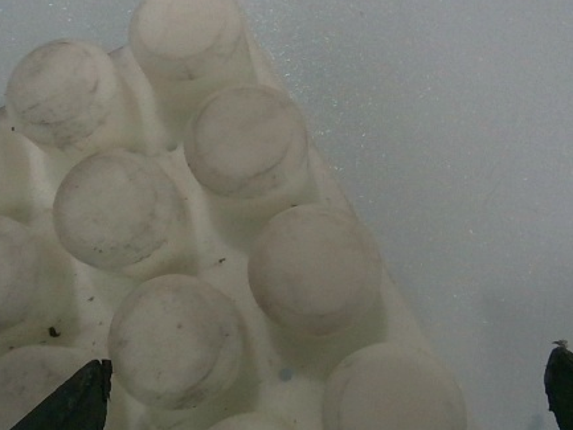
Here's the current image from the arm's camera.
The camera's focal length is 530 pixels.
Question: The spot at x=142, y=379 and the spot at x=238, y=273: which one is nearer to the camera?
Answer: spot at x=142, y=379

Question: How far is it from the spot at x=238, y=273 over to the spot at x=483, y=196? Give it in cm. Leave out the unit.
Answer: 6.7

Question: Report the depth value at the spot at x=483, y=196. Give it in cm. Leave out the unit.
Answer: 13.9

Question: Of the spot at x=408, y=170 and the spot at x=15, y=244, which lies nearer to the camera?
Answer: spot at x=15, y=244

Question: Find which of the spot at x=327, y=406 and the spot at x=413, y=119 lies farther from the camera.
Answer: spot at x=413, y=119

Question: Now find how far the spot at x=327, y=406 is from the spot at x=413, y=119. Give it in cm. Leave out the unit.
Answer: 8.3

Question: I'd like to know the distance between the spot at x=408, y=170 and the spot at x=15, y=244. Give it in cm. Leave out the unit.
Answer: 9.8

